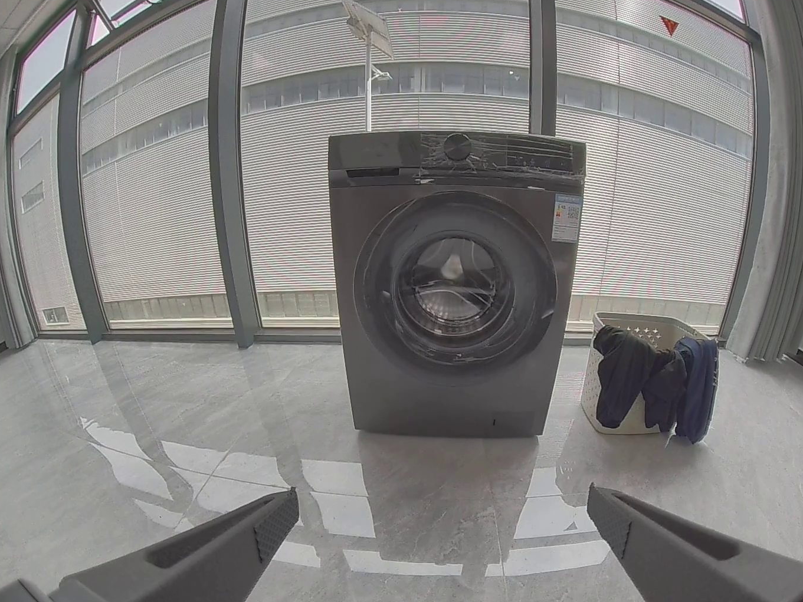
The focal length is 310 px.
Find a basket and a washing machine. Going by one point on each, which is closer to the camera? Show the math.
Basket: at (662, 332), depth ≈ 99.4 cm
Washing machine: at (454, 232), depth ≈ 67.8 cm
Compare the depths: 67.8 < 99.4
Answer: washing machine
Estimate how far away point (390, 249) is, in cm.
70.4
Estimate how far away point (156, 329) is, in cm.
157.7
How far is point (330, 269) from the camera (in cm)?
149.7
